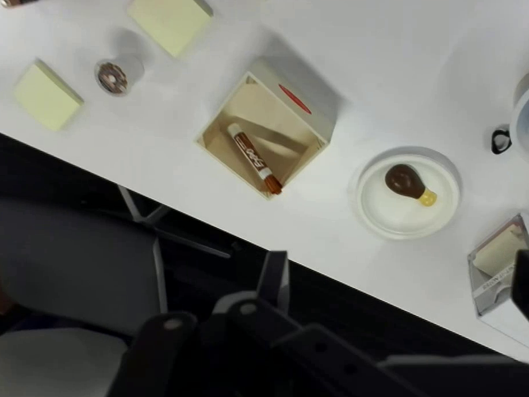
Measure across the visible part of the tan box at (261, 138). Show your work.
True span ≈ 14.2 cm
Opposite edges: (234, 173), (300, 91)
Span in the image = √((300 - 234)² + (173 - 91)²) = 105 px
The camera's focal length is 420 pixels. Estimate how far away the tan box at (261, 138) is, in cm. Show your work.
Distance from the camera = focal length · true span / span in the image = 420 · 14.2 / 105 = 56.8 cm
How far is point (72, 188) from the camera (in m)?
1.676
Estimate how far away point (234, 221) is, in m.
0.728
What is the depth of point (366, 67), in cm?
53.9
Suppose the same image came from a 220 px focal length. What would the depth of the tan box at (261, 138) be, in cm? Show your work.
Distance from the camera = focal length · true span / span in the image = 220 · 14.2 / 105 = 29.8 cm
